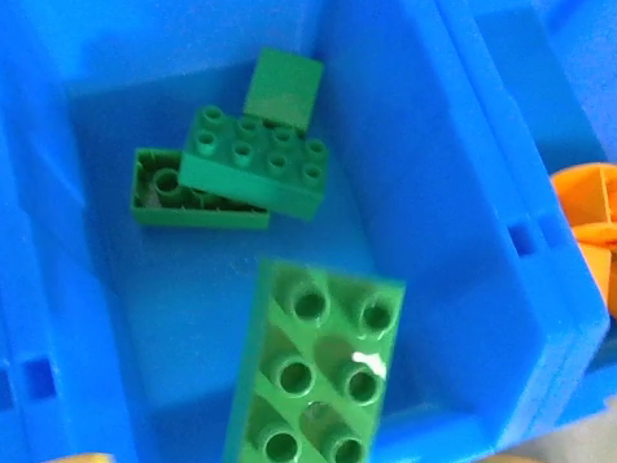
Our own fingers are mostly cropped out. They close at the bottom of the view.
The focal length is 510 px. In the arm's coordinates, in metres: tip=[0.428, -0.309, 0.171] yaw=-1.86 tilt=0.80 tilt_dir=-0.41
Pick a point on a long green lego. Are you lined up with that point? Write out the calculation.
Long green lego: pixel (313, 400)
Spot straight below the gripper: (289, 447)
Gap right in the image: about 0.005 m
Gap up in the image: about 0.010 m
Image right, in the arm's axes = (cos(yaw), sin(yaw)) = (cos(-1.86), sin(-1.86)) = (-0.285, -0.958)
Image up, in the arm's axes = (-sin(yaw), cos(yaw)) = (0.958, -0.285)
Move = gap right * image right + gap up * image up = 0.005 * (-0.285, -0.958) + 0.010 * (0.958, -0.285) = (0.008, -0.008) m
Goal = tip + move = (0.428, -0.309) + (0.008, -0.008) = (0.436, -0.317) m
Distance to move = sqrt(0.008^2 + (-0.008)^2) = 0.011 m
Lined up (within 0.02 m)? 0.011 < 0.02, so yes
